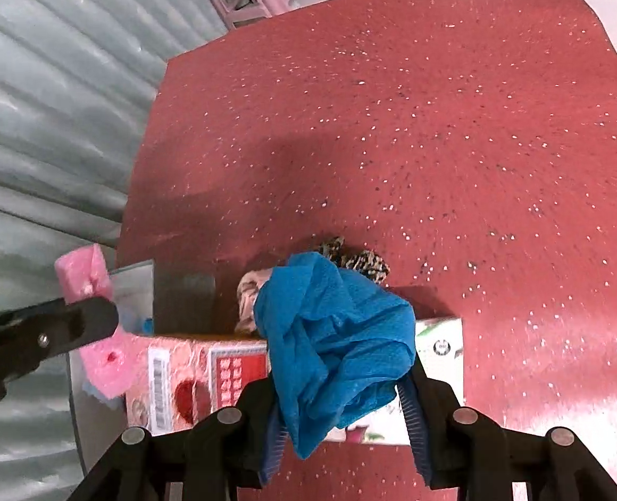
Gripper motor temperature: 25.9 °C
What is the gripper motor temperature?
25.9 °C
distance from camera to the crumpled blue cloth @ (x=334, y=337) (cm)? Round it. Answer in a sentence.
The distance from the camera to the crumpled blue cloth @ (x=334, y=337) comes out to 9 centimeters.
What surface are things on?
A red, speckled surface
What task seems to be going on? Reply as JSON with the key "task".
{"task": "picking up or moving a blue cloth with a gripper"}
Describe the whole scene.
A black two-fingered gripper holds a bunched blue cloth above a red speckled surface. Behind and beneath it are printed boxes, a patterned bundle of fabric and a container at the left with something pink on it. Grey ridged material runs along the left side.
